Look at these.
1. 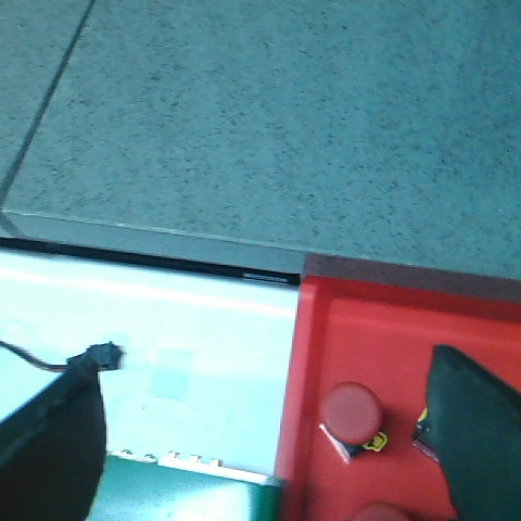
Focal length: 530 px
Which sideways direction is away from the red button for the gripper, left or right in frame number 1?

left

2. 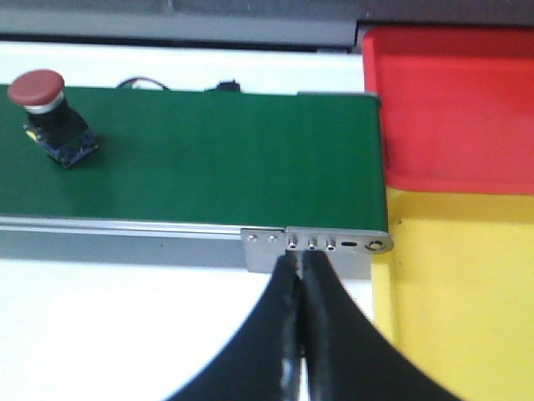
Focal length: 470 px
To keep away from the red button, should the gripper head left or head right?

right

